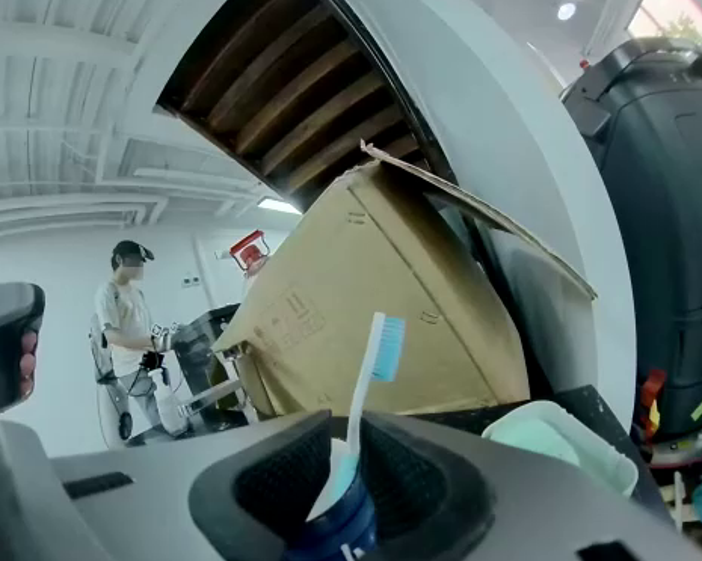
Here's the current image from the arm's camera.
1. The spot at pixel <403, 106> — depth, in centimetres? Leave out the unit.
141.9
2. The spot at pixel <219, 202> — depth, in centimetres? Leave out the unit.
275.2
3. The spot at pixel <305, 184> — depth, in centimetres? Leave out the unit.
197.6
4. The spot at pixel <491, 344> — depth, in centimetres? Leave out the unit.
22.8
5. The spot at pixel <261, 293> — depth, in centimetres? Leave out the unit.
33.0
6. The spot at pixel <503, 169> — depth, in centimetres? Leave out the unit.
57.9
